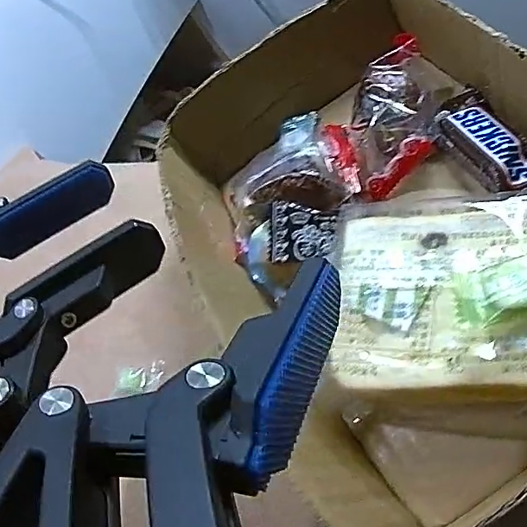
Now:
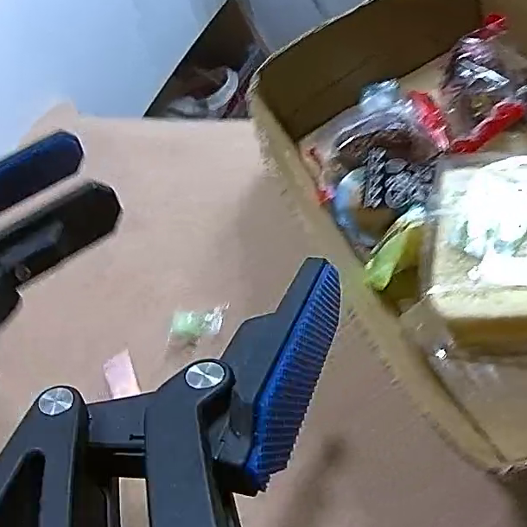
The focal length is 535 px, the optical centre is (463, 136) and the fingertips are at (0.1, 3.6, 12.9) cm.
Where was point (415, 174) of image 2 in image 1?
[323, 225]
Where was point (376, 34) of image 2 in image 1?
[293, 64]
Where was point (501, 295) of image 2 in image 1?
[399, 366]
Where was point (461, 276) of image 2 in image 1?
[361, 343]
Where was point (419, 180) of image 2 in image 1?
[327, 230]
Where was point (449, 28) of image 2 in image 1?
[368, 48]
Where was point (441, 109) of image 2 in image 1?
[353, 145]
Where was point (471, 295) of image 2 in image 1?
[368, 366]
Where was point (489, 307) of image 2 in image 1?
[388, 377]
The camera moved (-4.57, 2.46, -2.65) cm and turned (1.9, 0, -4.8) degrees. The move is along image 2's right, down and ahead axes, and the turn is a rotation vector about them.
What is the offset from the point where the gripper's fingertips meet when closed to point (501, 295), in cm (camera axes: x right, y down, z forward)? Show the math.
Match in image 1: (399, 366)
Lens distortion: large, but it mostly cancels out here
Without the rotation = (399, 366) rotated by (-1.9, 0, 4.8) degrees = (378, 381)
Disparity in x = 378 - 501 = -123 px
Pixels from centre = 378 - 463 = -85 px
Depth = (focal length * move right - pixels from centre * move ahead) / disparity = (535 * (-4.57) - (-85) * (-2.65)) / (-123) = (-2444.95 - 225.25) / (-123) = -2670.2 / (-123) = 21.7 cm
Right of the camera ≈ 1.6 cm
Down from the camera ≈ 6.7 cm
Offset = (right, down, depth) - fingertips = (1.6, 6.7, 21.7) - (0.1, 3.6, 12.9) = (1.5, 3.1, 8.8) cm
Between the fingers? no
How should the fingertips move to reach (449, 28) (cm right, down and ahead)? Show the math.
Match in image 1: (368, 48)
Lens distortion: small
Without the rotation = (368, 48) rotated by (-1.9, 0, 4.8) degrees = (375, 59)
Disparity in x = 375 - 449 = -74 px
Pixels from centre = 375 - 463 = -88 px
Depth = (focal length * move right - pixels from centre * move ahead) / disparity = (535 * (-4.57) - (-88) * (-2.65)) / (-74) = (-2444.95 - 233.2) / (-74) = -2678.15 / (-74) = 36.2 cm
Right of the camera = (x - centre x) * depth / focal length = (449 - 463) * 36.2 / 535 = -0.9 cm
Down from the camera = (y - centre y) * depth / focal length = (28 - 136) * 36.2 / 535 = -7.3 cm
Offset = (right, down, depth) - fingertips = (-0.9, -7.3, 36.2) - (0.1, 3.6, 12.9) = (-1.0, -10.9, 23.3) cm
Between the fingers? no
